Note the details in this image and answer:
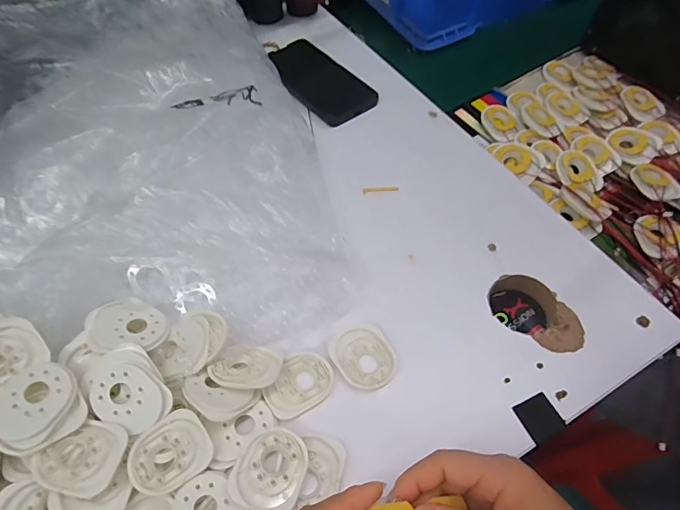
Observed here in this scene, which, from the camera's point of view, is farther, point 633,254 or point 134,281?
point 633,254

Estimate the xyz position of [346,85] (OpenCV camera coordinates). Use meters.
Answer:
(0.008, -0.212, 0.575)

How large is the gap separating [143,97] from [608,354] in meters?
0.47

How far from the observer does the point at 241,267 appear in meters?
0.40

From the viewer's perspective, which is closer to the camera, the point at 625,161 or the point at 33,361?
the point at 33,361

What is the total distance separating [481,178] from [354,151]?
0.15m

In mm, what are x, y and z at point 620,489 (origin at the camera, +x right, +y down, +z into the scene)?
(700, 586, 1020)

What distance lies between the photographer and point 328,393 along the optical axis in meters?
0.34

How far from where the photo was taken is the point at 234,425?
31.9 centimetres

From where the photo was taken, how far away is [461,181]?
48.4 cm

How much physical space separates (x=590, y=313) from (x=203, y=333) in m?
0.34

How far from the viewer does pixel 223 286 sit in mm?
393

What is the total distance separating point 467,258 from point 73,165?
367 mm

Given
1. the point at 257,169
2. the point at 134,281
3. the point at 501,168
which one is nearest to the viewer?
the point at 134,281

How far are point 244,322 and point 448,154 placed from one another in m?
0.30

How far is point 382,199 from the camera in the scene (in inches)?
18.65

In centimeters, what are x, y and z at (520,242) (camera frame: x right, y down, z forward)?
(17.8, -1.1, 42.9)

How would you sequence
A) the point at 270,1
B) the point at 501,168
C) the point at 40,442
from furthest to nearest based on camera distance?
the point at 270,1, the point at 501,168, the point at 40,442

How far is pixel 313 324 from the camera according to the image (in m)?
0.38

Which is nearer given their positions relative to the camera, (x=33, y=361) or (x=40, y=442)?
(x=40, y=442)

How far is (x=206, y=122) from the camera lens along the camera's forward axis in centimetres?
40.8

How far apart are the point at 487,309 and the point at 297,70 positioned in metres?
0.40

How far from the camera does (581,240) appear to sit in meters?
0.43
